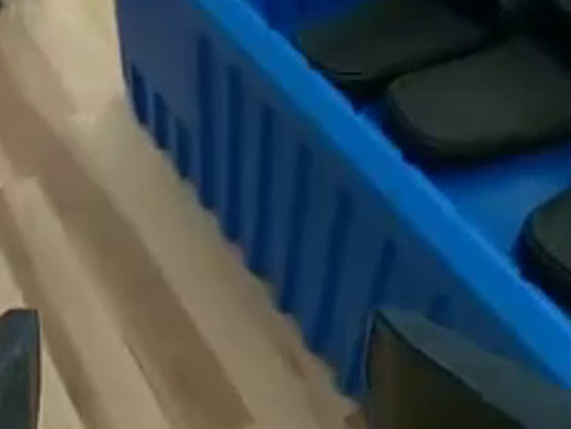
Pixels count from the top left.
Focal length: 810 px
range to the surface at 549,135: 58.5 centimeters
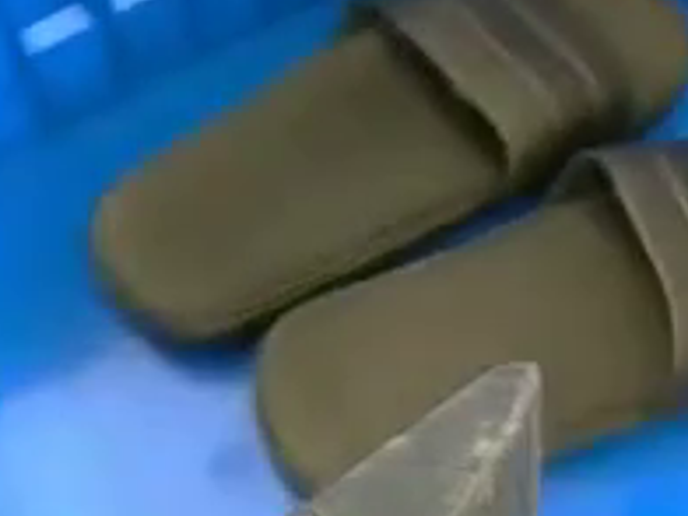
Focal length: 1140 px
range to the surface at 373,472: 8.3 centimeters
